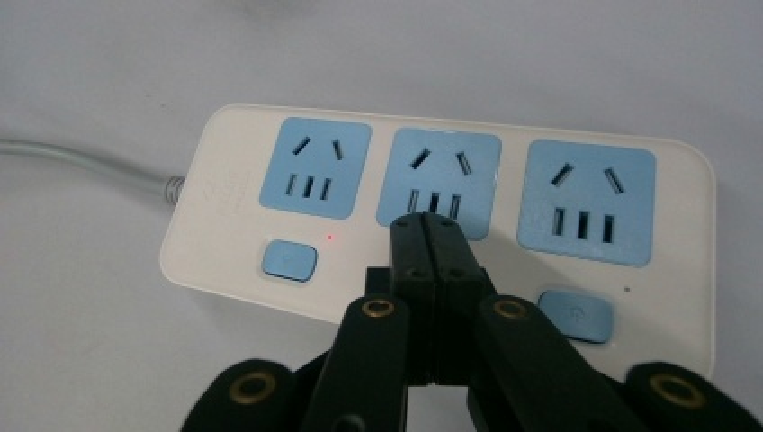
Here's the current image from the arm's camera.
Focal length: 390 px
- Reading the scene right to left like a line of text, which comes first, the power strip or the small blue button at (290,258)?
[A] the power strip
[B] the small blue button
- A
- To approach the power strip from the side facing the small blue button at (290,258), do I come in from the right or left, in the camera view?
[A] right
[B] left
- B
